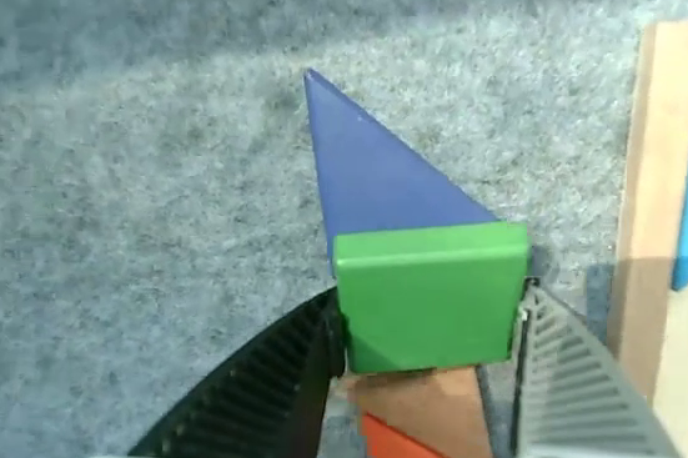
Tell me if the green square block would slide into a 0.8 in opening without touching the sides. Return a boolean.
Answer: false
Distance between the dark blue triangle near (377, 185) and the green square block near (430, 296) please
Give it in inches.
Answer: About 1 in, straight-line.
